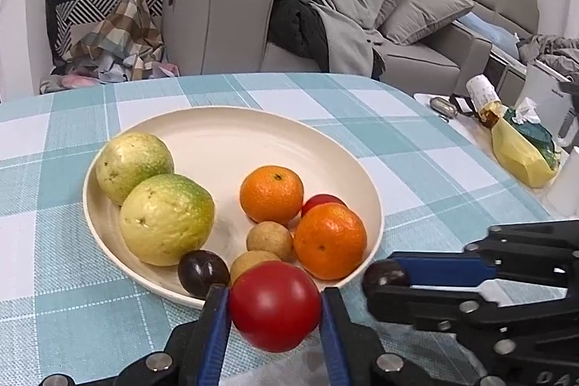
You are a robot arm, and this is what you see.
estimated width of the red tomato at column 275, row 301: 2.9 cm
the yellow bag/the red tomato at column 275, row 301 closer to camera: The red tomato
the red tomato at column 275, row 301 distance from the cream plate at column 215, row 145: 19.7 cm
